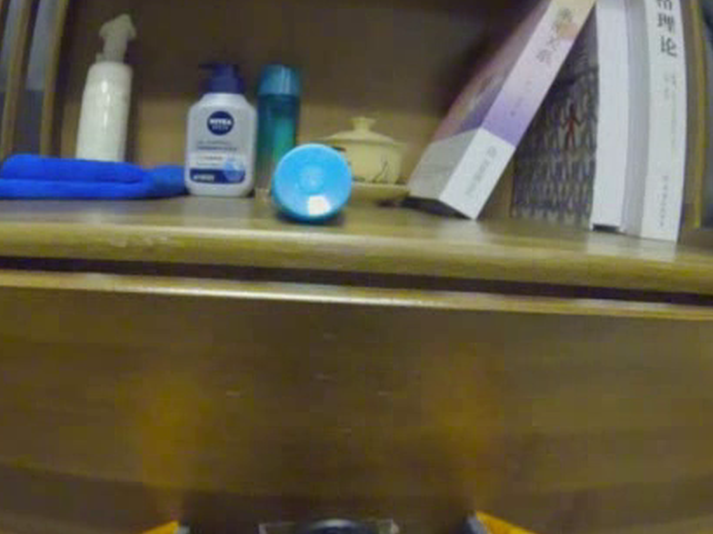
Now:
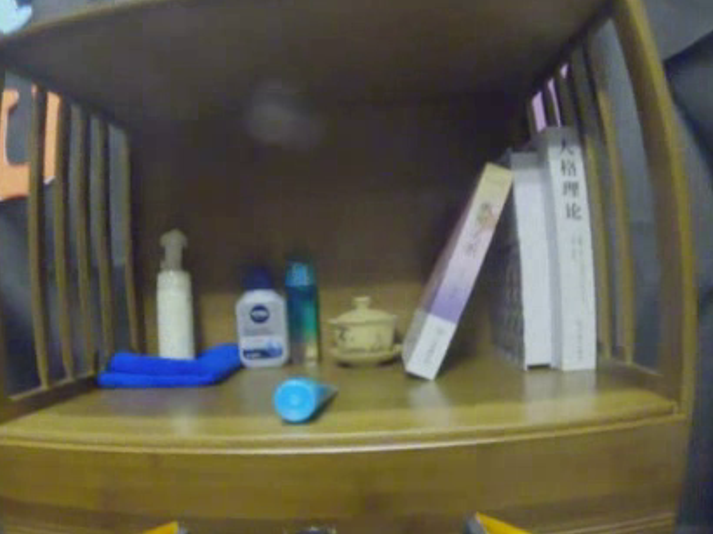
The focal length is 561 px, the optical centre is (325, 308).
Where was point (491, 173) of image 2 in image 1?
out of view
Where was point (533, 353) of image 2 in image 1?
[601, 209]
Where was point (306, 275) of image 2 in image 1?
[290, 83]
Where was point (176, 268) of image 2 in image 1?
[116, 61]
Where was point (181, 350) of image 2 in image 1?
[106, 155]
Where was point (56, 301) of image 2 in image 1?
out of view
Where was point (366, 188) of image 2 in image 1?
out of view
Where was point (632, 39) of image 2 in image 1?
out of view
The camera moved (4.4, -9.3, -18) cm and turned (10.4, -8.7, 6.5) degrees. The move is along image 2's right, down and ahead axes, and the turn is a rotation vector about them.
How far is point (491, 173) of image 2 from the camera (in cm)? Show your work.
Match in image 1: out of view, so can't triangulate
Depth ≈ 51.5 cm
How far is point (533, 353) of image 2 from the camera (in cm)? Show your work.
Match in image 1: (601, 209)
Lens distortion: too large to triangulate
Depth ≈ 52.5 cm
